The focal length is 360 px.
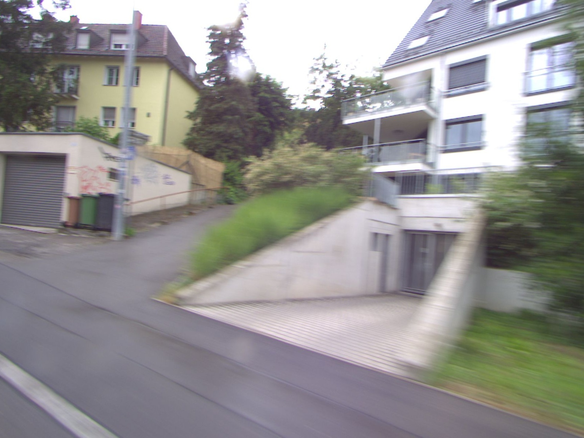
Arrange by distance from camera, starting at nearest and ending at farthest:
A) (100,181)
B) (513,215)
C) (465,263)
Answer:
(465,263), (513,215), (100,181)

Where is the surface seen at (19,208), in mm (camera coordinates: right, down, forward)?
(-8987, -303, 12549)

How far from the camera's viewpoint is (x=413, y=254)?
13.5 m

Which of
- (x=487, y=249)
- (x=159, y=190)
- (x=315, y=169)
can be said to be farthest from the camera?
(x=159, y=190)

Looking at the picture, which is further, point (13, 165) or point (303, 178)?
point (13, 165)

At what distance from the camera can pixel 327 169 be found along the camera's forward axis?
11.2 meters

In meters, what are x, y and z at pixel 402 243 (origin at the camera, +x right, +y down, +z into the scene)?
(4.37, 0.91, 13.89)

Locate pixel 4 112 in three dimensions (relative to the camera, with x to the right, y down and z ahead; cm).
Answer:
(-1610, -570, 2148)

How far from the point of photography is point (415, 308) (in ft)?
31.8

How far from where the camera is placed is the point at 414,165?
58.3 ft

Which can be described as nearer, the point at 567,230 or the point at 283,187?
the point at 567,230

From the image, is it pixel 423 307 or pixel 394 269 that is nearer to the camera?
pixel 423 307

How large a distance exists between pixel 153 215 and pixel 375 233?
8.66 metres

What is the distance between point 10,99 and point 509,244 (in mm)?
22389

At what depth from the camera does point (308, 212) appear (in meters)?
9.43

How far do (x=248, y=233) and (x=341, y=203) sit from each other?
11.5 feet

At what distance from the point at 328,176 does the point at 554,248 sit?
7.31 m

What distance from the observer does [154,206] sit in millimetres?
15403

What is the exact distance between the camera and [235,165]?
20.1 m

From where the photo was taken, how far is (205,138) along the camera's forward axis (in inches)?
844

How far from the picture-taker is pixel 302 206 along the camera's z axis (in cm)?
962

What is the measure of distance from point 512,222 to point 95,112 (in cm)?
2730

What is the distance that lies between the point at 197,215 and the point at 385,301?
27.2ft
